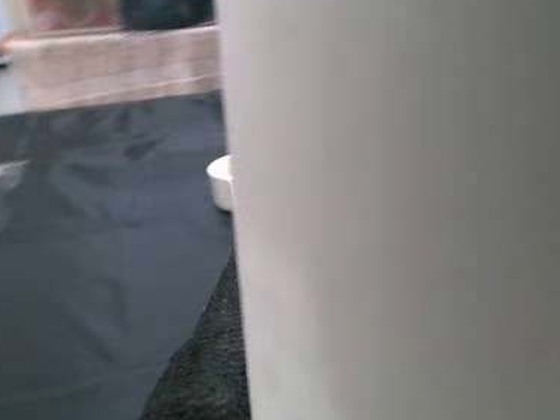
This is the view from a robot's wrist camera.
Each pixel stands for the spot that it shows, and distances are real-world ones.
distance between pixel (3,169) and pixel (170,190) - 0.198 metres
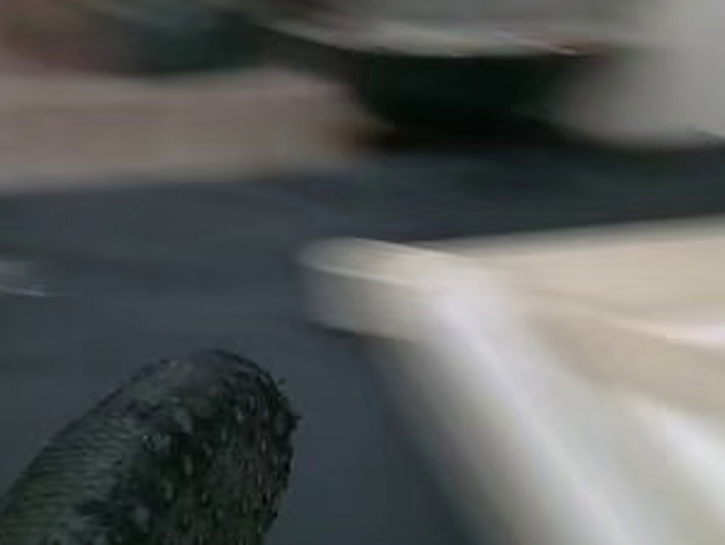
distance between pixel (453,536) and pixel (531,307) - 0.139 metres
